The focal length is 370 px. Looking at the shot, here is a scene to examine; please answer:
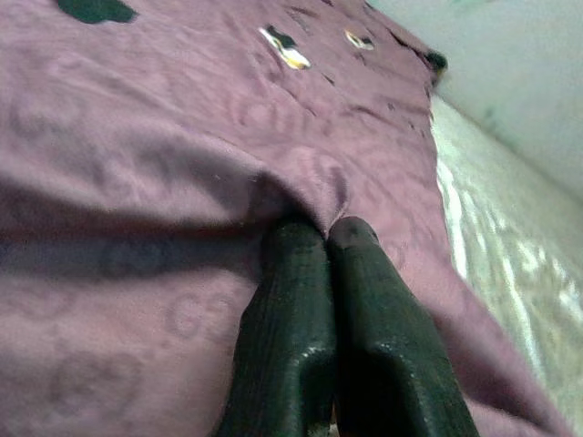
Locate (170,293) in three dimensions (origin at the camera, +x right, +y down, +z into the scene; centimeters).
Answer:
(-3.1, 2.0, 9.3)

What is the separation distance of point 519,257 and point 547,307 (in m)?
0.091

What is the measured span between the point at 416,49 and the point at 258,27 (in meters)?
0.749

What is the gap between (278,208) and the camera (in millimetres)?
91

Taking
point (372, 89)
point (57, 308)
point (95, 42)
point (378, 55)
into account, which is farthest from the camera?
point (378, 55)

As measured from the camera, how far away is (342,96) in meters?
0.507

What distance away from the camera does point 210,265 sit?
0.099 metres

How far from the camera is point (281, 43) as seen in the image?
21.16 inches

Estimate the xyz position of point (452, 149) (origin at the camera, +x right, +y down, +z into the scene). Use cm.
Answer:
(31.3, -12.9, 73.7)

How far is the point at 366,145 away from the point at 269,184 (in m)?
0.327

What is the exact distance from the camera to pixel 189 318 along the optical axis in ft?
0.300

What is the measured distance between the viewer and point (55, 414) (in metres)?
0.080

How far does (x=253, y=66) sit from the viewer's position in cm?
38.6

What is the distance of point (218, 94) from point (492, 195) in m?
0.549

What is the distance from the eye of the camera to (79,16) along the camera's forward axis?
10.62 inches

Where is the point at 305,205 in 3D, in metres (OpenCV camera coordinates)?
(0.003, -0.002, 0.089)

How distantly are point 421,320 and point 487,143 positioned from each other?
1.174 m

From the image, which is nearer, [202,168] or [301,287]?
[301,287]

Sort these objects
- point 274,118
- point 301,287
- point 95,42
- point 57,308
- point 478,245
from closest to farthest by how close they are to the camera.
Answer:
point 301,287
point 57,308
point 95,42
point 274,118
point 478,245

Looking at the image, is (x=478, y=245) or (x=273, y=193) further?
(x=478, y=245)

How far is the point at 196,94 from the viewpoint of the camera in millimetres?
278

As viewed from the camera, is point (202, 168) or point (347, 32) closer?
point (202, 168)

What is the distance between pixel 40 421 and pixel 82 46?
9.08 inches
